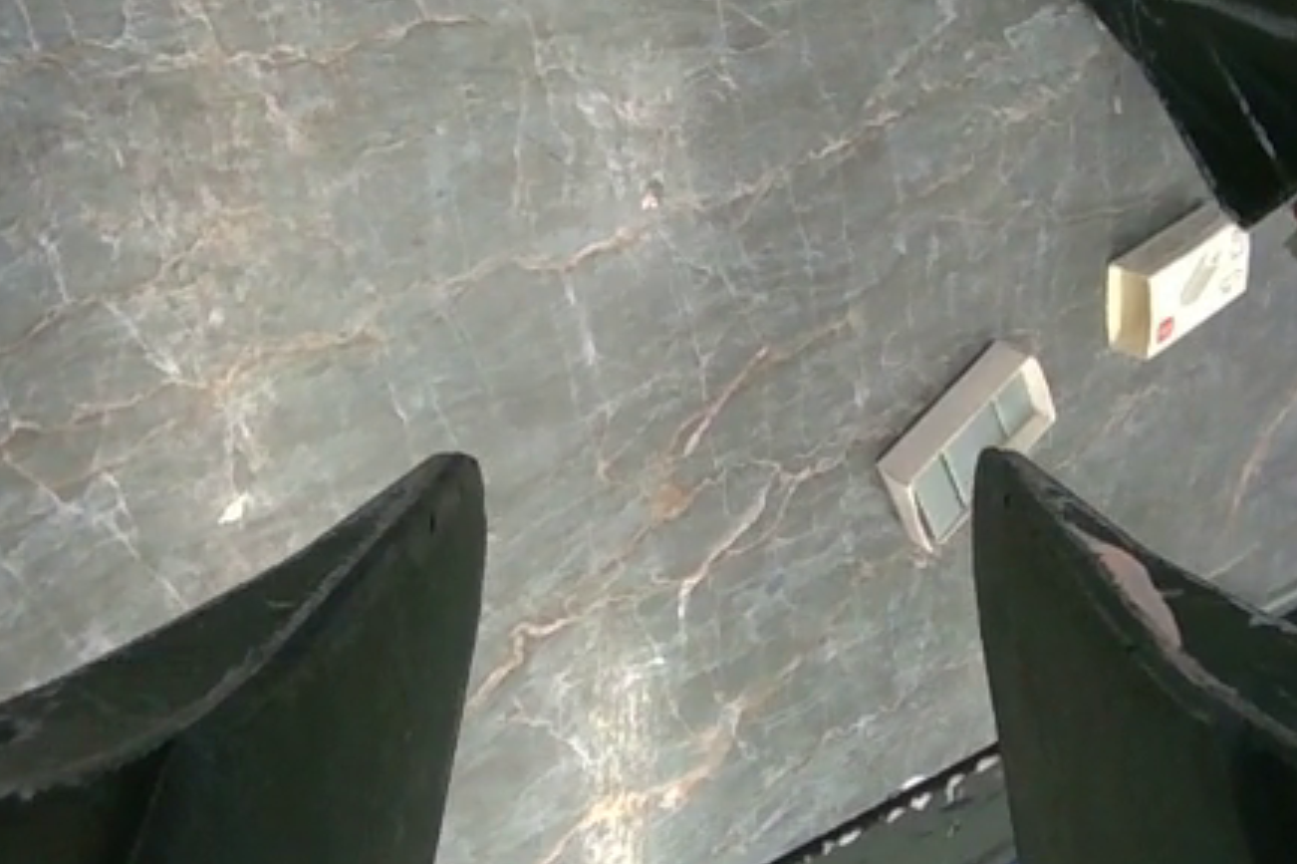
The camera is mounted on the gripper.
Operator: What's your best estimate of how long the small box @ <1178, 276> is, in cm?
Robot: 5.5 cm
